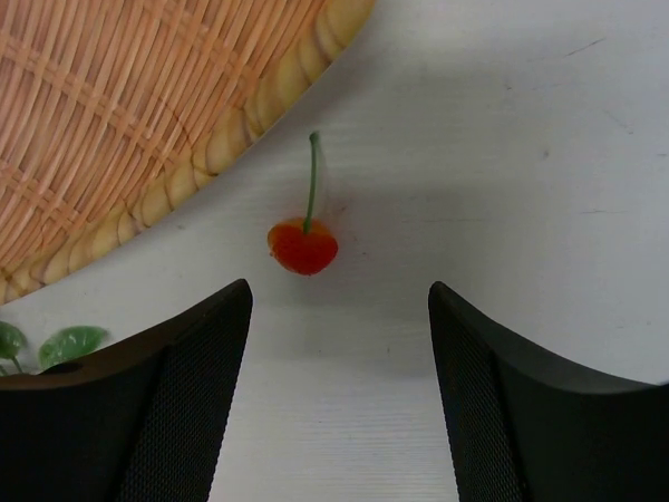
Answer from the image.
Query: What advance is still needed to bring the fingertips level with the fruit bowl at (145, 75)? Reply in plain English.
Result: Along the gripper's pointing direction, the fruit bowl lies ahead of the fingertips by 1.6 inches.
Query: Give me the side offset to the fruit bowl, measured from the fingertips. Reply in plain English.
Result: The lateral offset of the fruit bowl from the gripper fingertips is 2.3 inches to the left.
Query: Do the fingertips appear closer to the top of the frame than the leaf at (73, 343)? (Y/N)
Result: Y.
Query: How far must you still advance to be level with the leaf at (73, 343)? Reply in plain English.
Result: Ignoring sideways offset, the leaf at (73, 343) is ahead of the fingertips along the approach axis by 0.3 inches.
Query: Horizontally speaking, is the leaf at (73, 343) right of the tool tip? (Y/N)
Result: N
